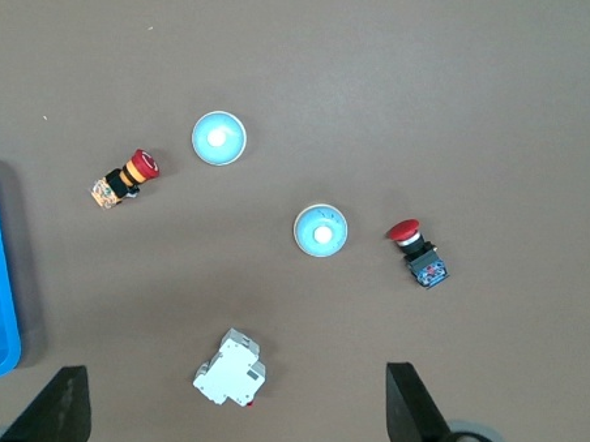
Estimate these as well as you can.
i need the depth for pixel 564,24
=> ~0.590 m.
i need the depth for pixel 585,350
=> ~0.649 m.
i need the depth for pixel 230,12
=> ~0.575 m.
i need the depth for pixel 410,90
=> ~0.595 m.
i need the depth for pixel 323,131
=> ~0.599 m.
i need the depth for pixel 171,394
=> ~0.641 m.
